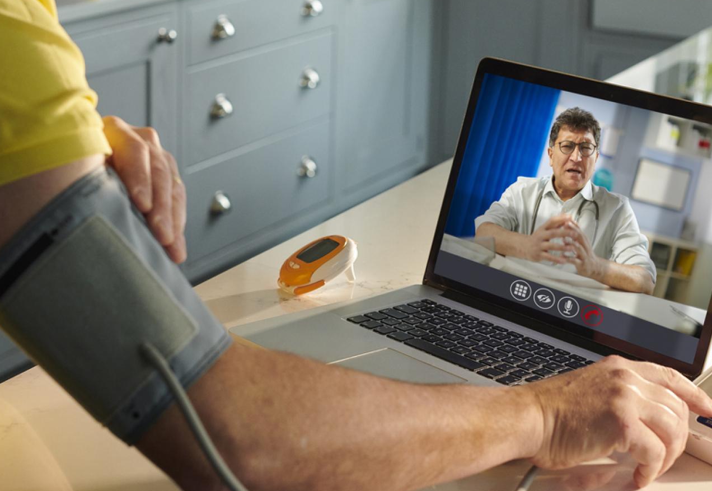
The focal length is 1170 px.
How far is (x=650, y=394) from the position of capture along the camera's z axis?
97cm

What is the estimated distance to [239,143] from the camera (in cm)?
329

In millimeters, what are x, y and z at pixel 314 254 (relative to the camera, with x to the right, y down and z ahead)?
(-47, 10, 1332)

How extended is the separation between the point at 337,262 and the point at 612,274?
33cm

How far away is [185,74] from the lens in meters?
2.99

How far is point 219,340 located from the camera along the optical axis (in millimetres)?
807

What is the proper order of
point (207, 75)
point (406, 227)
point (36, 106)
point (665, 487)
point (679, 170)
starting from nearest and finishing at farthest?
point (36, 106) < point (665, 487) < point (679, 170) < point (406, 227) < point (207, 75)

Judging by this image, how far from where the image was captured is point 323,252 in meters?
1.33

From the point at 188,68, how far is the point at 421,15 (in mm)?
1295

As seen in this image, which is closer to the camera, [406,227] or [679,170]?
[679,170]

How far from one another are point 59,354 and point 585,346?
0.58 m

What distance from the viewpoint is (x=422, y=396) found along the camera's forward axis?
0.90 metres

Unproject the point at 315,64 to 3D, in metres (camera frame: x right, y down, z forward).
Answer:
(-0.12, -0.55, 3.54)

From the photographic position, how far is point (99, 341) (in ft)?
2.49

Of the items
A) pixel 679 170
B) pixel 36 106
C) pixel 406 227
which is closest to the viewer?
pixel 36 106

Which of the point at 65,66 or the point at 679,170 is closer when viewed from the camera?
the point at 65,66

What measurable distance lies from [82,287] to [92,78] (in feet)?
6.62

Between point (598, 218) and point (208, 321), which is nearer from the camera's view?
point (208, 321)

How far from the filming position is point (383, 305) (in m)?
1.27

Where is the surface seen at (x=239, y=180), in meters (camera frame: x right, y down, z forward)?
(-0.33, -0.18, 3.32)

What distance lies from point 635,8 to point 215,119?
1.47 metres

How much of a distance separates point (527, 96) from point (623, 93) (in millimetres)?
108

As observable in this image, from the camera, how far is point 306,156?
3.63m
